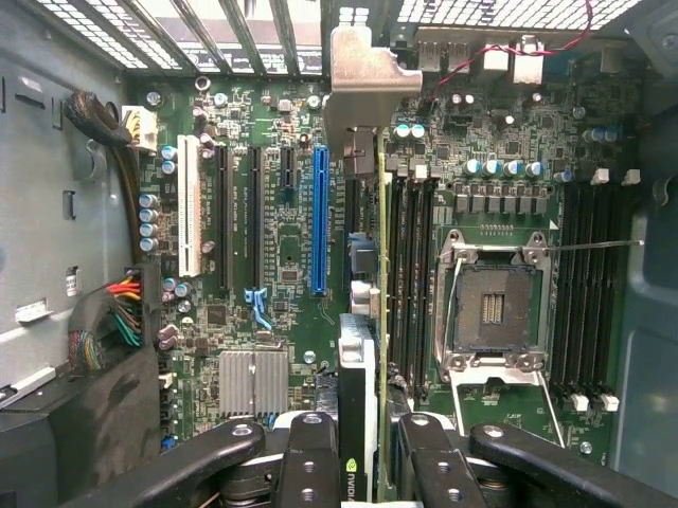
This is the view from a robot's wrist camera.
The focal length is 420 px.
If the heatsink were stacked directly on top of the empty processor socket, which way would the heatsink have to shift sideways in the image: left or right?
right
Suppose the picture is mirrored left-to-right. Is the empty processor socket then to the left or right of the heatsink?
left
